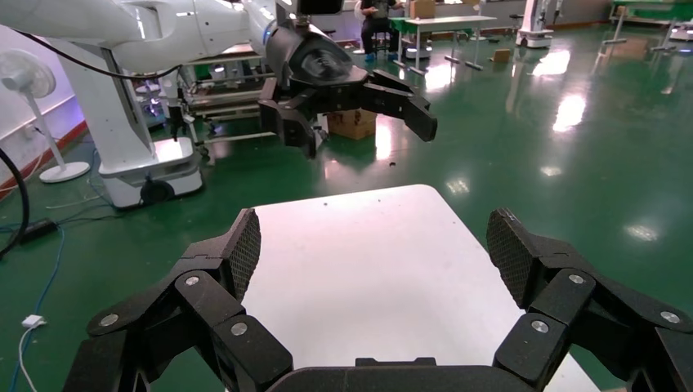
The 3D distance between pixel (653, 246) and pixel (63, 283) comes to 2.71 meters.
Pixel (63, 283) has a depth from the camera of 1.61 meters.
The picture puts pixel (552, 162) at a depth of 2.31 meters.
Looking at pixel (653, 246) and pixel (561, 133), what sits nearer the lens is pixel (653, 246).
Comparing pixel (641, 257) and pixel (596, 106), the more distant object is pixel (596, 106).
